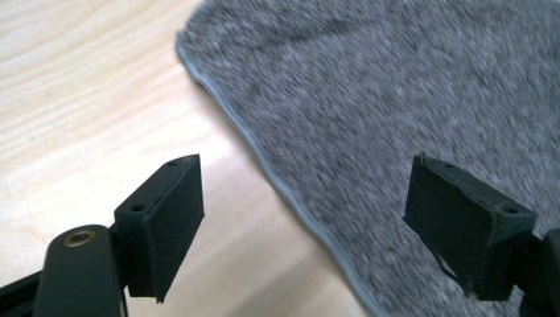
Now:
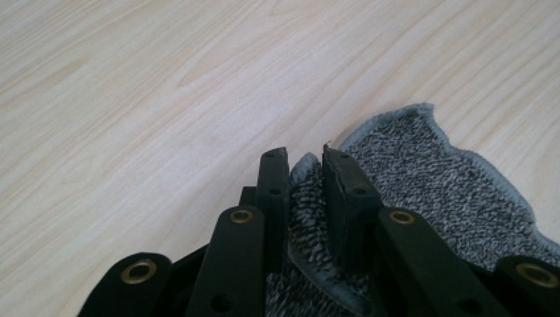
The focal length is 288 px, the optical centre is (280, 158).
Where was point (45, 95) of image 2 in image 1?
out of view
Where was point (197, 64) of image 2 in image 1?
out of view
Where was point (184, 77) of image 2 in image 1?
out of view
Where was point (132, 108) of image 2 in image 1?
out of view
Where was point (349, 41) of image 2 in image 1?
out of view
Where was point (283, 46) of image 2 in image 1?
out of view
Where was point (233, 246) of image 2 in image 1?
on the gripper
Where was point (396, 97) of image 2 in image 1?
out of view
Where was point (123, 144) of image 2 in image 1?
out of view
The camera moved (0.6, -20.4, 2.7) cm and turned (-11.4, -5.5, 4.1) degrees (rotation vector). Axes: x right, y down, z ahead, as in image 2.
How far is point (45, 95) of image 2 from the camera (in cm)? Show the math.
Match in image 1: out of view, so can't triangulate
Depth ≈ 17.6 cm
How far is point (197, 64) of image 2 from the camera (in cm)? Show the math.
Match in image 1: out of view, so can't triangulate
Depth ≈ 17.6 cm
